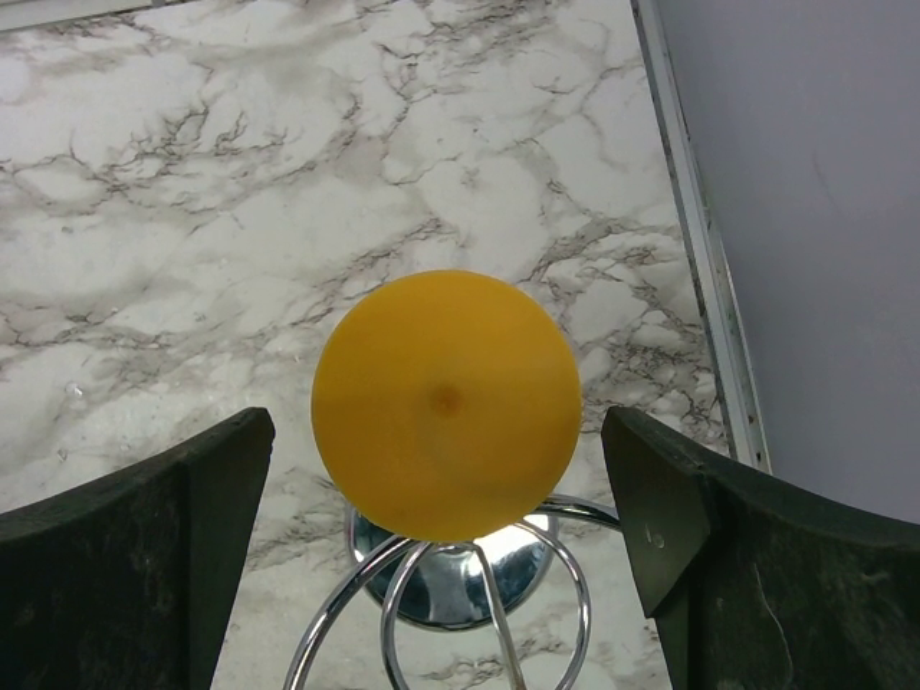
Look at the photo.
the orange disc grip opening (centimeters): 7
